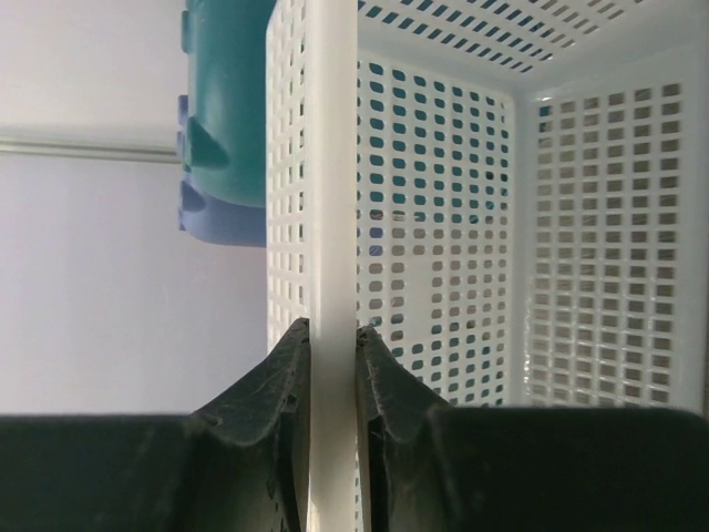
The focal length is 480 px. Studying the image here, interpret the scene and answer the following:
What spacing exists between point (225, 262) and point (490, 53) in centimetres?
88.6

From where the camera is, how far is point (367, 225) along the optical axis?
0.260 metres

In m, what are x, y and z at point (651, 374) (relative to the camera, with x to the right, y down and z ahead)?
(0.180, 0.066, 0.291)

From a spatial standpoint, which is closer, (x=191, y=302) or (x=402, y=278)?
(x=402, y=278)

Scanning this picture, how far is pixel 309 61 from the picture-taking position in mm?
119

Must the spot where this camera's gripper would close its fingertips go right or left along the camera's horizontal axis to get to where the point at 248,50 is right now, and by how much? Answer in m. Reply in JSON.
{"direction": "left", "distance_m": 0.066}

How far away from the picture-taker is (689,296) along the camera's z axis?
0.272 meters

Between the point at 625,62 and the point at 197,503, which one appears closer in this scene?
the point at 197,503

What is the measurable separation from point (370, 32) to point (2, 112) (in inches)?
33.75

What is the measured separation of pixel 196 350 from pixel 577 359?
0.879m

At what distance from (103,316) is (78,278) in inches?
3.61

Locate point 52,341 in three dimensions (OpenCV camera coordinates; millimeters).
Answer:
(-604, 152, 937)

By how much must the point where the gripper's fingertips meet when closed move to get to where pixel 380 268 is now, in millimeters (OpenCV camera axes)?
(20, -18, 122)

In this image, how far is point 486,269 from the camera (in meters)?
0.323

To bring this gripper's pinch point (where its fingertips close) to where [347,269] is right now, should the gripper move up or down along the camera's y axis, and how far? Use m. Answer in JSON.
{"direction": "up", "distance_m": 0.019}

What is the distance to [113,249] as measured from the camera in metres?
0.992

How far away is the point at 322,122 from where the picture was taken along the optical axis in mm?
118

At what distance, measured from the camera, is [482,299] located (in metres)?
0.321

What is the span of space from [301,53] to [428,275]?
0.182m

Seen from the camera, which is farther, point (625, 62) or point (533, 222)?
point (533, 222)

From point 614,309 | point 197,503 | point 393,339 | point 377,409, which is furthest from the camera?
point 614,309

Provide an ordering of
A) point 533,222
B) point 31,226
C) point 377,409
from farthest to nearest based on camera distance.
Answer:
1. point 31,226
2. point 533,222
3. point 377,409

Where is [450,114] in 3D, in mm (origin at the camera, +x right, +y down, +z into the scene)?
(57, -90, 287)

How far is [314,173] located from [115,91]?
79.6 cm

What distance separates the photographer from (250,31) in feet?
1.068

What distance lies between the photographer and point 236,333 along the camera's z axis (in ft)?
3.520

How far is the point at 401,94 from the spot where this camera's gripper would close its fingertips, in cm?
16.4
